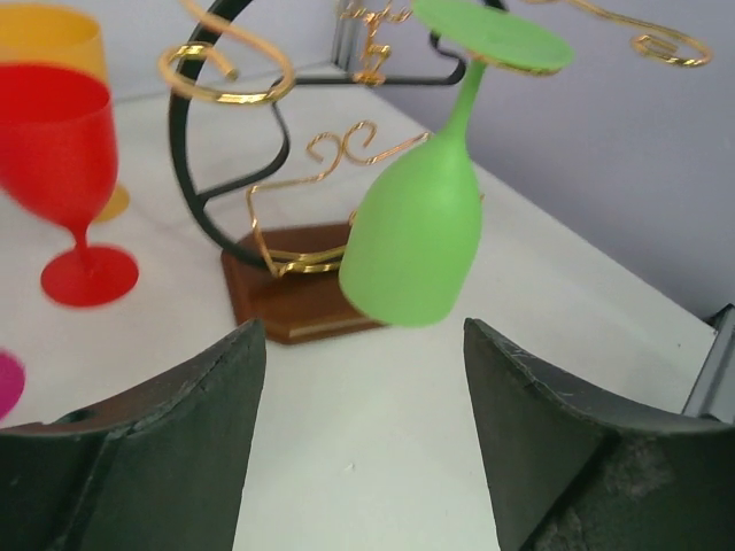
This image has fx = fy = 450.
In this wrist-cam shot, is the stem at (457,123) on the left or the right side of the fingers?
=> right
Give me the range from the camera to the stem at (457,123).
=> around 224 mm
